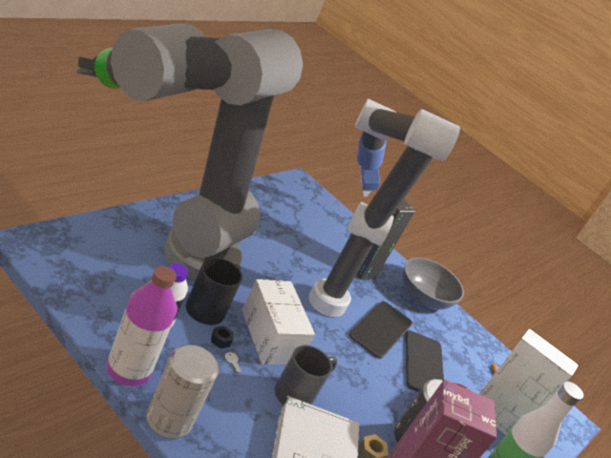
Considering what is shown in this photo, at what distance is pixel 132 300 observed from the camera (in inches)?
39.54

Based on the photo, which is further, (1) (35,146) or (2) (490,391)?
(1) (35,146)

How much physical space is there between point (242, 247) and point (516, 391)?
0.558 m

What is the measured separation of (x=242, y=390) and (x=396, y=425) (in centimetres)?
25.6

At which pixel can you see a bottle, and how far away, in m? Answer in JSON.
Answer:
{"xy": [143, 329], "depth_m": 1.002}

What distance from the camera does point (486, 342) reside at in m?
1.500

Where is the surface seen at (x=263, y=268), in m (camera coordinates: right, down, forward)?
(-0.080, 0.074, 1.404)

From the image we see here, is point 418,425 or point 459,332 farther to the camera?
point 459,332

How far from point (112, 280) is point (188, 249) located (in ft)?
0.453

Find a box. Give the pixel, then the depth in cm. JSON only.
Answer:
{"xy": [527, 380], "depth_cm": 124.6}

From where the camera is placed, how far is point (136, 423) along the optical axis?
3.361 feet

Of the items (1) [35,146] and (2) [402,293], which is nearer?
(2) [402,293]

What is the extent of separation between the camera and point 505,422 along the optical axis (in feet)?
4.236

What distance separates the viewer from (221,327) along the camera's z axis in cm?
120.7

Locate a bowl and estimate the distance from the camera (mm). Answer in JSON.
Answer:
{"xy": [431, 284], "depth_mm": 1568}

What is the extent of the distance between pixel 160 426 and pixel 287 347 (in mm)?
263

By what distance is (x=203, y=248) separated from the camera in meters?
1.261

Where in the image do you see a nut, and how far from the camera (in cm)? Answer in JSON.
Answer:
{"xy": [220, 334], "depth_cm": 121.3}

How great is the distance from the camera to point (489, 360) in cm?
145.5

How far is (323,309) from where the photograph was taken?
1.355 metres

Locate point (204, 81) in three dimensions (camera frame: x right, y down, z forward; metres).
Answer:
(-0.152, -0.222, 1.129)
